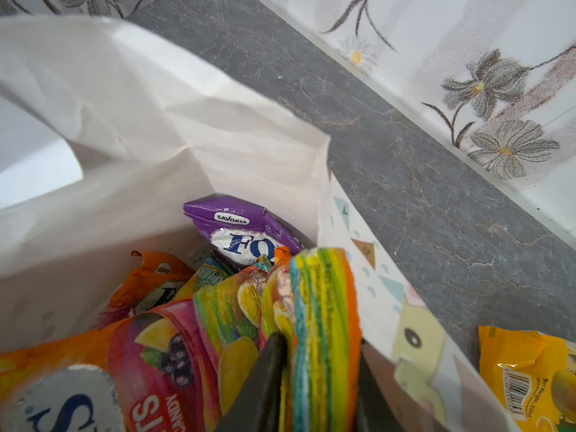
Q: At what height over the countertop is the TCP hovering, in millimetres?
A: To bring its tips level with the countertop, the hand must descend 203 mm.
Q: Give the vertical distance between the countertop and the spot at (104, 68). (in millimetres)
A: The spot at (104, 68) is 246 mm above the countertop.
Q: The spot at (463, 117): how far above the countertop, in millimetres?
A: Measured up from the countertop, the spot at (463, 117) is at 24 mm.
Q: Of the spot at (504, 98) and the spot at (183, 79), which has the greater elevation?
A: Of the spot at (504, 98) and the spot at (183, 79), the spot at (183, 79) is higher.
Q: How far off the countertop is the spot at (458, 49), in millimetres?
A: Relative to the countertop, the height of the spot at (458, 49) is 91 mm.
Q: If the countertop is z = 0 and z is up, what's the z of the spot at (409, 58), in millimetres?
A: The spot at (409, 58) is 45 mm above the countertop.
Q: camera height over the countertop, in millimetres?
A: The lens's height over the countertop is 307 mm.
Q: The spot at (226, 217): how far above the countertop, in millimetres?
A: Relative to the countertop, the height of the spot at (226, 217) is 139 mm.
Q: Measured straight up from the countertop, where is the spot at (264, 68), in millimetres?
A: Measured up from the countertop, the spot at (264, 68) is at 0 mm.
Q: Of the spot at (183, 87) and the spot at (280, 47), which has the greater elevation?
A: Of the spot at (183, 87) and the spot at (280, 47), the spot at (183, 87) is higher.
